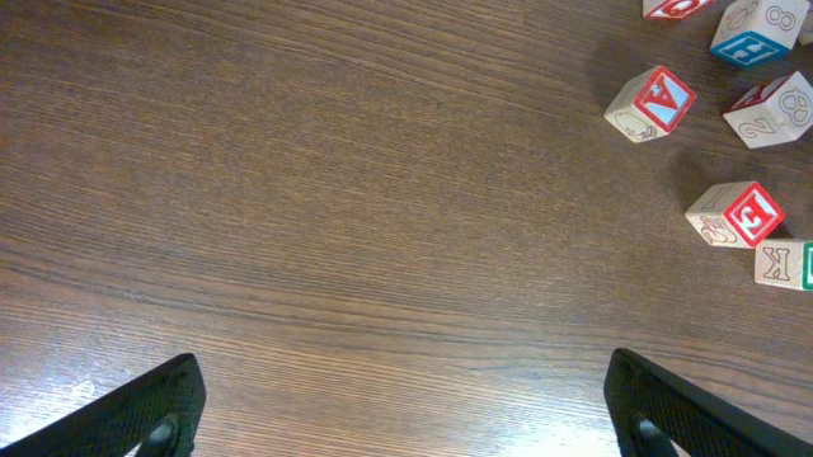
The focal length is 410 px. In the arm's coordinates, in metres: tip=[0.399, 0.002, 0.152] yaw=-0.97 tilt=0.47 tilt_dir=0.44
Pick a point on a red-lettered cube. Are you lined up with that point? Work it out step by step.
Red-lettered cube: pixel (734, 215)
Spot straight below the gripper: (385, 285)
Offset right in the image ≈ 0.208 m
Offset up in the image ≈ 0.045 m
Image right, in the arm's axes = (cos(yaw), sin(yaw)) = (cos(-0.97), sin(-0.97)) = (0.565, -0.825)
Image up, in the arm's axes = (-sin(yaw), cos(yaw)) = (0.825, 0.565)
Move = offset right × image right + offset up × image up = 0.208 × (0.565, -0.825) + 0.045 × (0.825, 0.565) = (0.155, -0.146) m
Goal = tip + move = (0.399, 0.002) + (0.155, -0.146) = (0.554, -0.144) m
Length of the move = √(0.155² + (-0.146)²) = 0.213 m
Lined up (within 0.02 m)? 0.213 ≥ 0.02, so no
